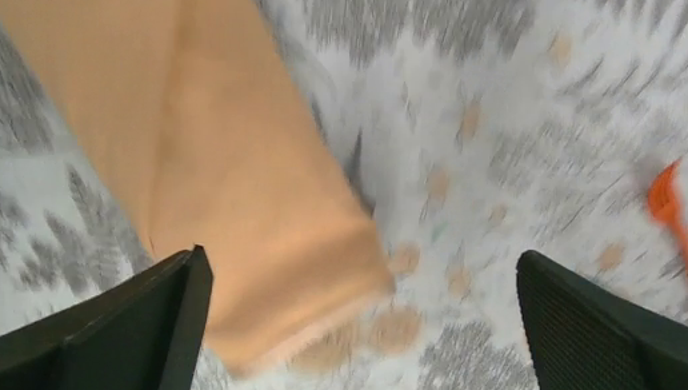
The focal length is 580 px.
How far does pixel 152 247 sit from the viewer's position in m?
0.233

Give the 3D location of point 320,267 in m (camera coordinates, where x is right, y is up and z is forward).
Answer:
(-0.010, -0.032, 0.253)

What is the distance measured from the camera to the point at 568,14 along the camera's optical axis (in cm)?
28.6

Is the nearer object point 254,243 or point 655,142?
point 254,243

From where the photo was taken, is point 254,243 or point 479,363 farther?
point 479,363

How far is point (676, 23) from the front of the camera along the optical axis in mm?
309

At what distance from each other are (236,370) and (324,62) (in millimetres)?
140

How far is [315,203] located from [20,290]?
0.125m

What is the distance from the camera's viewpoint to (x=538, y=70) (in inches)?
11.38

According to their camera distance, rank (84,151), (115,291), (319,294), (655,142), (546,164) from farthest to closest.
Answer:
(655,142) → (546,164) → (319,294) → (84,151) → (115,291)

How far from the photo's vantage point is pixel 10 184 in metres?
0.228

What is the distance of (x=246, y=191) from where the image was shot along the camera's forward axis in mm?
240

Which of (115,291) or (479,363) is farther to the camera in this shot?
(479,363)

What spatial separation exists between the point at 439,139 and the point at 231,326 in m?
0.131

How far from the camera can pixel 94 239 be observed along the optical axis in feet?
0.798

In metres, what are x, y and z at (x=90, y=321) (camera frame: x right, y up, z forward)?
(-0.041, -0.021, 0.096)

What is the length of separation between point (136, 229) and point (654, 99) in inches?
11.12

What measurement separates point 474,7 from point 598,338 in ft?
0.684

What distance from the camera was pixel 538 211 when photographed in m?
0.313

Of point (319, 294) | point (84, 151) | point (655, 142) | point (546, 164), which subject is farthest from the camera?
point (655, 142)

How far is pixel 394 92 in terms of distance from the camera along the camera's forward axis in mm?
267

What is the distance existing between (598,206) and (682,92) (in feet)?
0.273

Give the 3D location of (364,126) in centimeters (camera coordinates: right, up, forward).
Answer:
(1.0, 3.2, 26.7)
